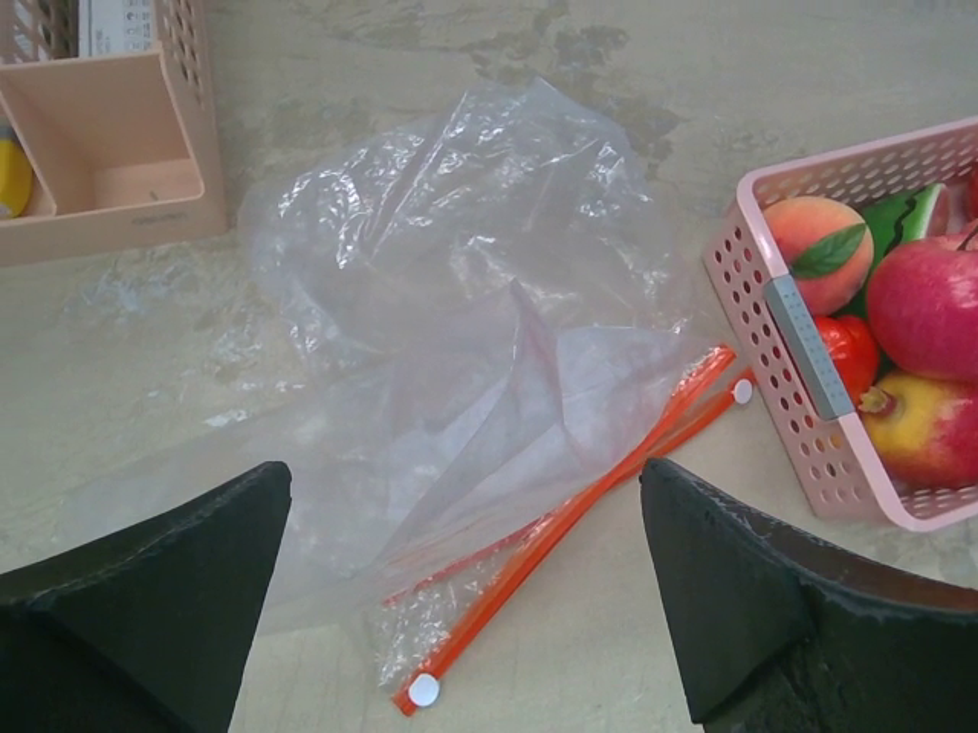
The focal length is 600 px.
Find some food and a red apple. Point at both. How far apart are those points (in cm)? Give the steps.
Food: at (822, 240), depth ≈ 32.9 cm
Red apple: at (922, 293), depth ≈ 29.0 cm
Offset across the image ≈ 4.5 cm
Depth offset = 32.9 − 29.0 = 3.9 cm
Total distance = √(offset across the image² + depth offset²) = √(4.5² + 3.9²) = 6.0 cm
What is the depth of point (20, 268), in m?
0.370
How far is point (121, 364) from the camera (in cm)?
35.8
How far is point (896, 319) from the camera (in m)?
0.306
